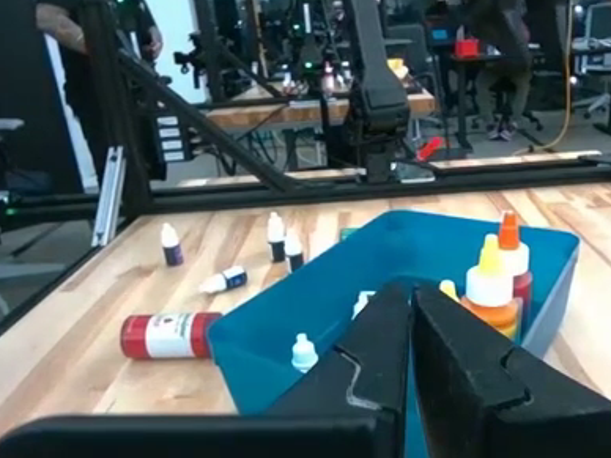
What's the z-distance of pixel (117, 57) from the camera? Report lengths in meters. about 0.732 m
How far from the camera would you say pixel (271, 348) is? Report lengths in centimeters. about 38.8 cm
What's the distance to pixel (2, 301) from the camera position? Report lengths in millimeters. about 2388 mm
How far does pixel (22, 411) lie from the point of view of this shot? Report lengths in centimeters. about 39.7 cm
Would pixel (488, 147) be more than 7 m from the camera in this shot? no
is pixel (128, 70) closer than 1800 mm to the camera yes
